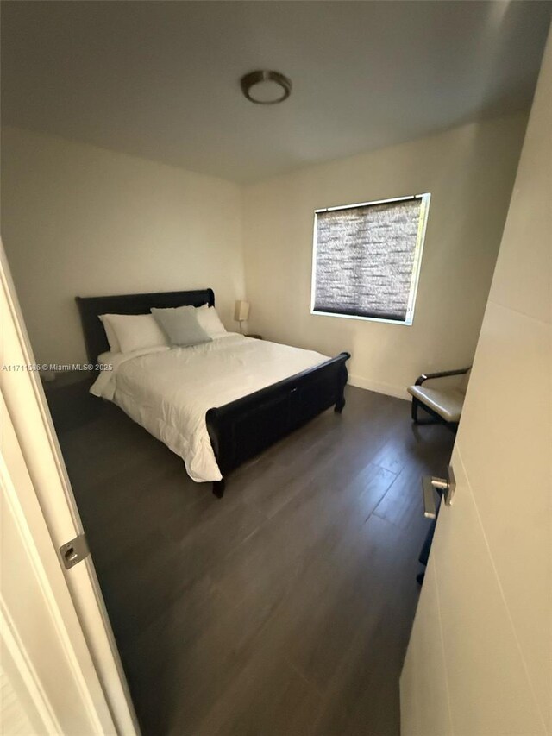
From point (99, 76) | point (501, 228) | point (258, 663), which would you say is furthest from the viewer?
point (501, 228)

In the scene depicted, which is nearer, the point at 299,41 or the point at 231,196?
the point at 299,41

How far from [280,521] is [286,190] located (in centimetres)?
358

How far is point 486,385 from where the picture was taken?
1.90 feet

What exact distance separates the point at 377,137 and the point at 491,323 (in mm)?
2780

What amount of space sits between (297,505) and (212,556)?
573 millimetres

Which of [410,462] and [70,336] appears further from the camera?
[70,336]

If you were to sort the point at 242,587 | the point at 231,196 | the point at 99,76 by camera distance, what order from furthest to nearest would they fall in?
the point at 231,196, the point at 99,76, the point at 242,587

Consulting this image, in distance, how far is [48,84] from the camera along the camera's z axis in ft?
5.85

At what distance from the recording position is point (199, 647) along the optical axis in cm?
114

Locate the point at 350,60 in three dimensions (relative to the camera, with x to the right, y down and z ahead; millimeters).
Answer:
(421, -1734, 1617)

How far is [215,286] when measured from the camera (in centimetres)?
399

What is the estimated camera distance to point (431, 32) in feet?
4.69

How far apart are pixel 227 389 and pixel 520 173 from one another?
5.80ft

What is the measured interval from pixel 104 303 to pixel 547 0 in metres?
3.50

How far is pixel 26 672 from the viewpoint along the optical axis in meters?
0.51

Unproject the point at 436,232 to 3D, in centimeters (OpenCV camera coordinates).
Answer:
(148, -125, 264)

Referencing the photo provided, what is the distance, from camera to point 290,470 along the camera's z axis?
6.93ft

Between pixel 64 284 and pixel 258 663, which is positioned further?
pixel 64 284

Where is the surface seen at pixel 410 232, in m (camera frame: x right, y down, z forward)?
(1.31, -1.32, 2.79)

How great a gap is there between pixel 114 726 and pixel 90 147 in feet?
12.3

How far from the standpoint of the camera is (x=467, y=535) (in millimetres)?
591

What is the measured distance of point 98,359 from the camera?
2873 millimetres
